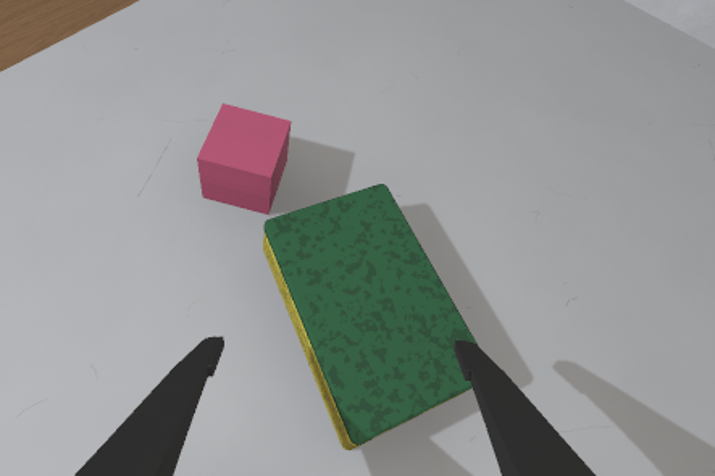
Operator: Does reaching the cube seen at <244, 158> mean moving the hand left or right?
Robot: Left
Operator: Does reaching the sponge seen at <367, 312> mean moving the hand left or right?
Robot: Right
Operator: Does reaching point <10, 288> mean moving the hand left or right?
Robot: Left
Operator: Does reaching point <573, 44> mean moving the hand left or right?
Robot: Right
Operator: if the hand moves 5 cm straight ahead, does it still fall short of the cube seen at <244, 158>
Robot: Yes
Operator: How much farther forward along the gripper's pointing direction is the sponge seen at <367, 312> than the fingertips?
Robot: 3.3 cm
